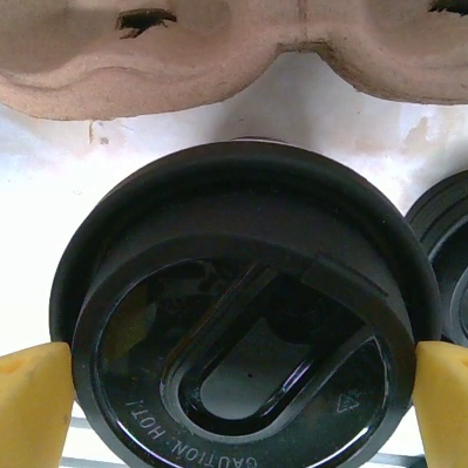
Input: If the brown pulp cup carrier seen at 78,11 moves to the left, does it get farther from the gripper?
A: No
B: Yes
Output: B
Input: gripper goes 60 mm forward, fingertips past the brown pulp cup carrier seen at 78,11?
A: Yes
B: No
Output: B
